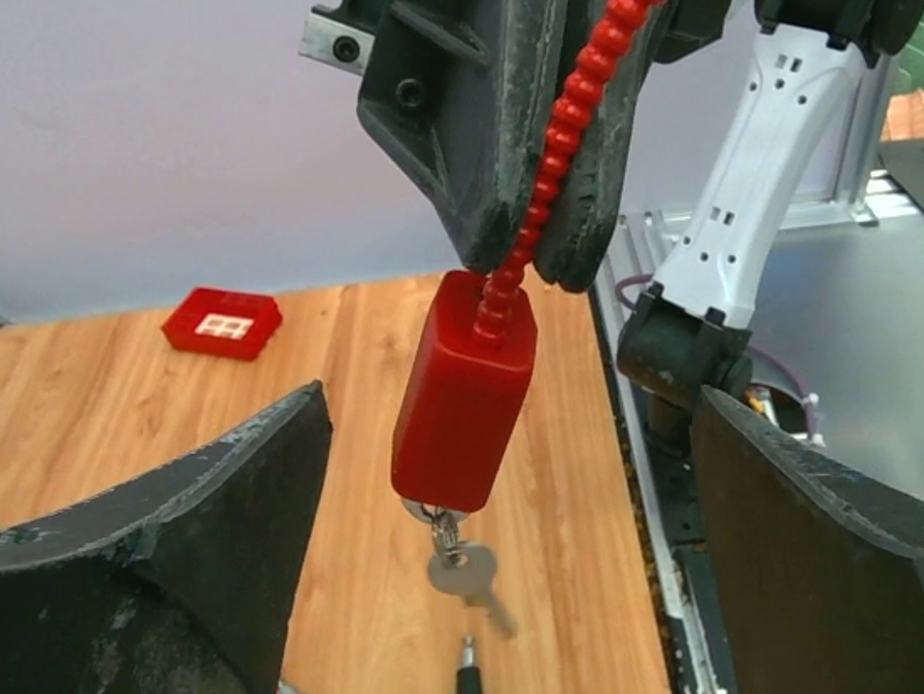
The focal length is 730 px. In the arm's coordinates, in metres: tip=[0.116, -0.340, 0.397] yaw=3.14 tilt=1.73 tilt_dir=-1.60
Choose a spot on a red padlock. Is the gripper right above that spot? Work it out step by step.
Red padlock: at (471, 375)
Where the gripper would land: (510, 401)
Offset right in the picture ≈ -0.001 m
Offset up in the picture ≈ -0.024 m, ignoring height (the point only appears above the landing spot because of the viewpoint)
Picture right, in the arm's axes = (cos(yaw), sin(yaw)) = (cos(3.14), sin(3.14)) = (-1.000, 0.002)
Picture up, in the arm's axes = (-sin(yaw), cos(yaw)) = (-0.002, -1.000)
Move = offset right × picture right + offset up × picture up = -0.001 × (-1.000, 0.002) + (-0.024) × (-0.002, -1.000) = (0.001, 0.024) m
Goal = tip + move = (0.116, -0.340) + (0.001, 0.024) = (0.117, -0.316) m
Distance to move = √(0.001² + 0.024²) = 0.024 m
Lined up (within 0.02 m)? 0.024 ≥ 0.02, so no
